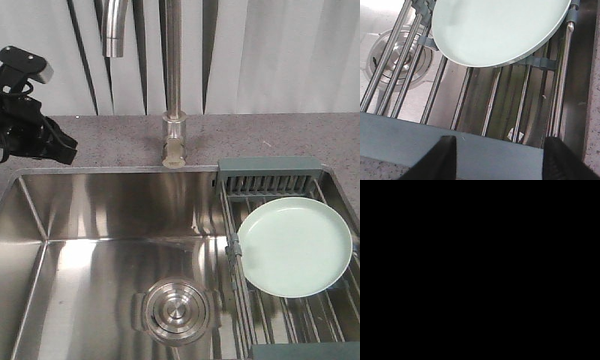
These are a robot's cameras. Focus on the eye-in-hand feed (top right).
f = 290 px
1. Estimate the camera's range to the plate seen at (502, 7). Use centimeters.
Looks like 36.1 centimeters.
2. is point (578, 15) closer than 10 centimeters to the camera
no
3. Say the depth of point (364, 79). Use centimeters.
It's roughly 52.0 centimeters from the lens.
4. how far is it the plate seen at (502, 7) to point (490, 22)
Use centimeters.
Roughly 2.4 centimeters in a straight line.
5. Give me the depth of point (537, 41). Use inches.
Somewhere near 12.2 inches.
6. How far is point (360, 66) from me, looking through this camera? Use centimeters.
Estimated at 53.4 centimeters.
